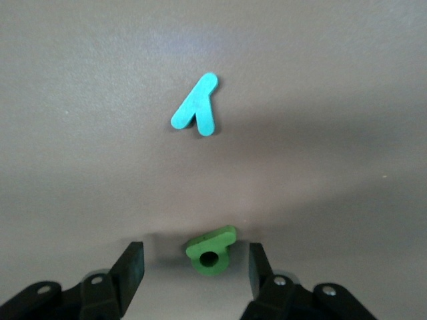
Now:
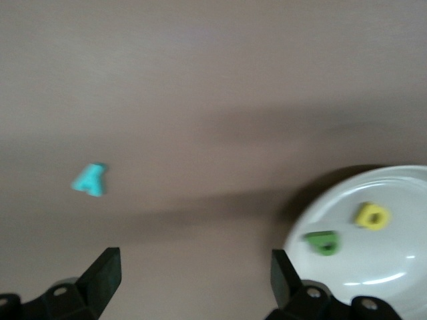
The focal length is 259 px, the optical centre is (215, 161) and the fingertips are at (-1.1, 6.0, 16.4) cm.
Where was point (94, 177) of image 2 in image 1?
[206, 98]
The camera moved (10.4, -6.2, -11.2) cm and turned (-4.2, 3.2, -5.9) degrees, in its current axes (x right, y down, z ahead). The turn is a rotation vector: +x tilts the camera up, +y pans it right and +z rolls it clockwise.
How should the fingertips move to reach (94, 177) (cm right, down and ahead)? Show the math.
In image 1: (206, 98)
Lens distortion: small
Corrected for the turn = (206, 98) rotated by (4.2, -3.2, 5.9) degrees = (199, 76)
Disparity in x = 199 - 94 = 105 px
Pixels from centre = 199 - 215 = -16 px
Depth = (focal length · move right - pixels from centre · move ahead) / disparity = (259 · 10.4 - (-16) · (-11.2)) / 105 = (2693.6 - 179.2) / 105 = 2514.4 / 105 = 23.9 cm
Right of the camera = (x - centre x) · depth / focal length = (94 - 215) · 23.9 / 259 = -11.2 cm
Down from the camera = (y - centre y) · depth / focal length = (177 - 161) · 23.9 / 259 = 1.5 cm
Offset = (right, down, depth) - fingertips = (-11.2, 1.5, 23.9) - (-1.1, 6.0, 16.4) = (-10.1, -4.5, 7.5) cm
Would closing now pinch that exact spot? no
